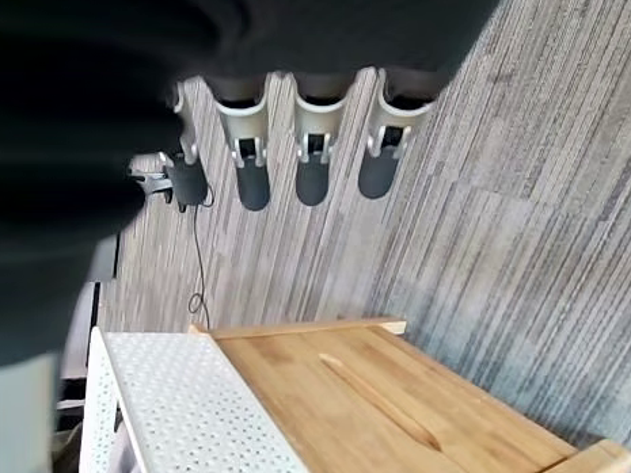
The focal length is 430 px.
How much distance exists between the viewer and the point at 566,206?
0.604 m

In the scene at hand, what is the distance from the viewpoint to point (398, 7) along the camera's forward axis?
0.233ft

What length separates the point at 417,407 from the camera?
49.6cm

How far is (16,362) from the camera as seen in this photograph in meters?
0.069

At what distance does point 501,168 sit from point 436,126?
5.31 inches

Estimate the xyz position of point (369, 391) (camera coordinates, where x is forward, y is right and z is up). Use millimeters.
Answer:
(507, 63, -183)

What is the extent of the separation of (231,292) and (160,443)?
2.945 feet

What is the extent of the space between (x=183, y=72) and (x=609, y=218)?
629 millimetres

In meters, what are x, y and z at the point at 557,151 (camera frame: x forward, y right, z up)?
(0.618, 0.314, 0.110)

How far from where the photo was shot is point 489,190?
0.676 metres

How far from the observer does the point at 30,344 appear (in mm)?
69

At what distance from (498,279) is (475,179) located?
155 millimetres

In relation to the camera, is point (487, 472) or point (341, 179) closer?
point (487, 472)

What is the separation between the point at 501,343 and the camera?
2.113 feet

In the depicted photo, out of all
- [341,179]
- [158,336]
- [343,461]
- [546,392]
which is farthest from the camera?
[341,179]

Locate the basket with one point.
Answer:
(217, 461)

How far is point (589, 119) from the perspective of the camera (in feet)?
1.950

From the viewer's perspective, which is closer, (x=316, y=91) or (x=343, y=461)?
(x=316, y=91)
